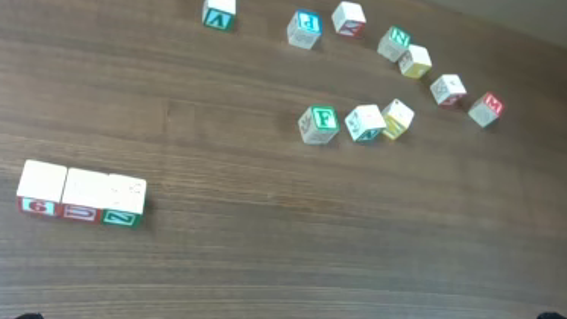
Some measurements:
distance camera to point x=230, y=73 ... 53.6 centimetres
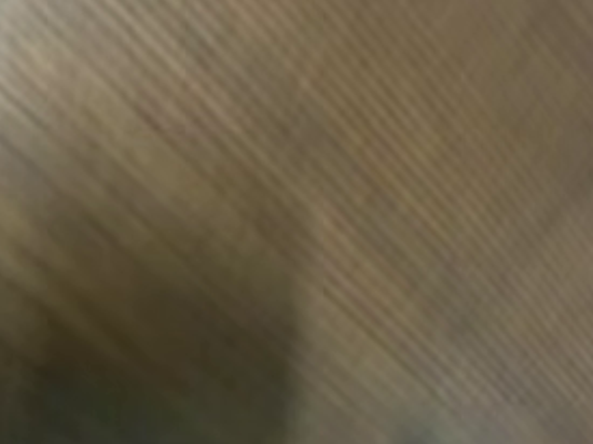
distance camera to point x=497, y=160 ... 13.8 centimetres
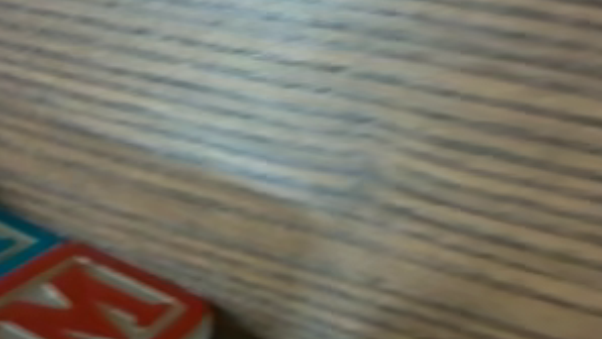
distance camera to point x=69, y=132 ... 10.7 centimetres
